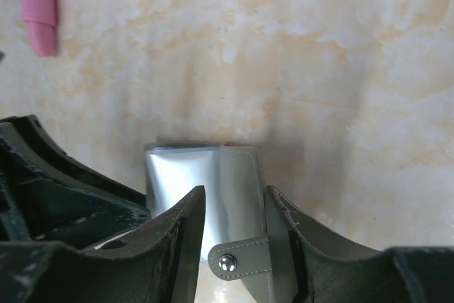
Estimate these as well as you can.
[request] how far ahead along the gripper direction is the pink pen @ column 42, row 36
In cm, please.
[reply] 22.6 cm.
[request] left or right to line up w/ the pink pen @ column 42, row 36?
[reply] Left.
